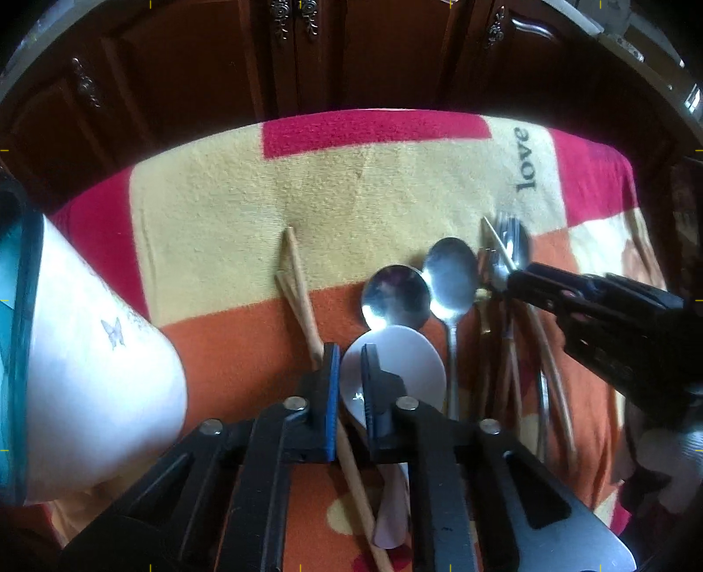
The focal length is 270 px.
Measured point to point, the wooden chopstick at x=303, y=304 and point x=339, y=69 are 51.3 centimetres apart.
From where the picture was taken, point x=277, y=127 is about 13.8 centimetres away.
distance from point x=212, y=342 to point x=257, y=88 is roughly 50.7 centimetres
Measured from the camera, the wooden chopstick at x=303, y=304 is 14.3 centimetres away.
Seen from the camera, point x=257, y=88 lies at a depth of 40.4 centimetres.
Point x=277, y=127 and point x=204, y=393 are 16.1 centimetres apart.
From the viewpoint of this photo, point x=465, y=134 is 15.6 centimetres away.
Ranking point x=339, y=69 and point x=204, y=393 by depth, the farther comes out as point x=339, y=69.
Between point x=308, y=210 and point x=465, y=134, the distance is 12.3 centimetres.
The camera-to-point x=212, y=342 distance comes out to 14.2 centimetres.
